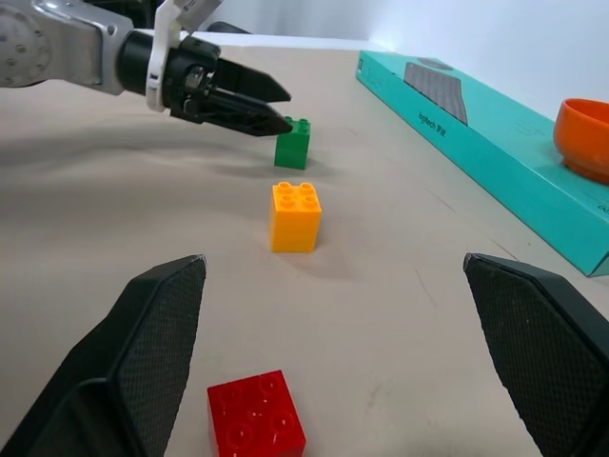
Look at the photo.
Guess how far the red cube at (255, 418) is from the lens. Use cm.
13.3 cm, roughly.
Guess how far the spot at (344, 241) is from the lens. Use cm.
27.9 cm, roughly.
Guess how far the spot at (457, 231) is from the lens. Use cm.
31.0 cm, roughly.
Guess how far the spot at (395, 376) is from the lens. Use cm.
19.3 cm, roughly.
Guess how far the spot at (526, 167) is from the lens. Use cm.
34.3 cm, roughly.
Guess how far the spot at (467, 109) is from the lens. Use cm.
45.6 cm, roughly.
